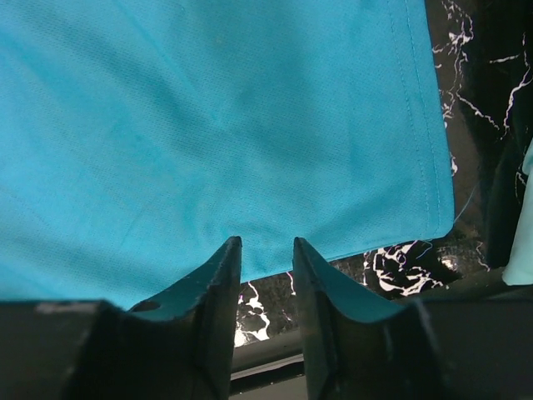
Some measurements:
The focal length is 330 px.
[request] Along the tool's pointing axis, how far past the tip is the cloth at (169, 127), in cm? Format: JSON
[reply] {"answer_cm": 7.1}
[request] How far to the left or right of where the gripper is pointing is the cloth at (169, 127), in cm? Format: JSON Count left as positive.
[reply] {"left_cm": 5.5}
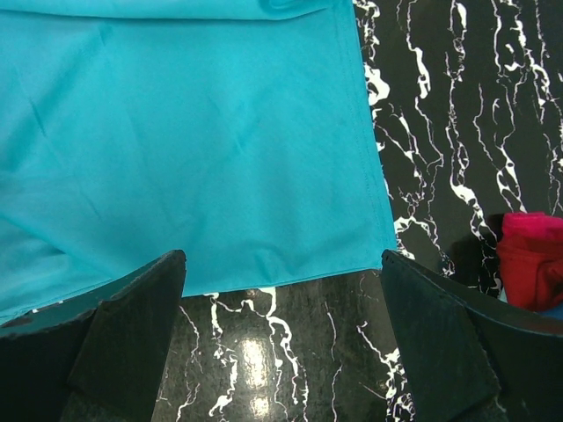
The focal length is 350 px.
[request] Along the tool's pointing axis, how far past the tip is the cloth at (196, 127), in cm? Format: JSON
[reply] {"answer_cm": 17.0}
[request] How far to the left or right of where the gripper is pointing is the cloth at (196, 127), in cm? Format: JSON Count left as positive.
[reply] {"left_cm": 7.4}
